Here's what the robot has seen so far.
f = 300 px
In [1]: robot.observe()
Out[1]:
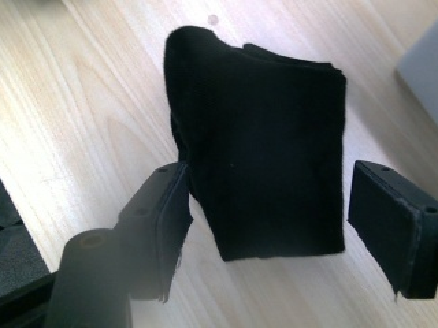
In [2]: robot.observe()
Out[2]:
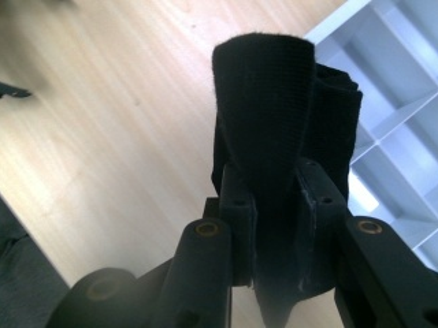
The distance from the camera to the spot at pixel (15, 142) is 285 mm.
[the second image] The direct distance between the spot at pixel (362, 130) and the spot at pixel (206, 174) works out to 133 mm.
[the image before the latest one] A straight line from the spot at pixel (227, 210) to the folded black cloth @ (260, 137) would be 42 mm long.
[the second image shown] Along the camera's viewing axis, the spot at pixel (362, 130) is 201 mm out.
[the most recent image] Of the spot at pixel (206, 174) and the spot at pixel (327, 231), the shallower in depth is the spot at pixel (327, 231).
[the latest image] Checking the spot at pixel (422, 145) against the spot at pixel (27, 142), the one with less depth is the spot at pixel (422, 145).
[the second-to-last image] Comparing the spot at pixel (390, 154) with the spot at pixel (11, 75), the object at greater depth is the spot at pixel (11, 75).
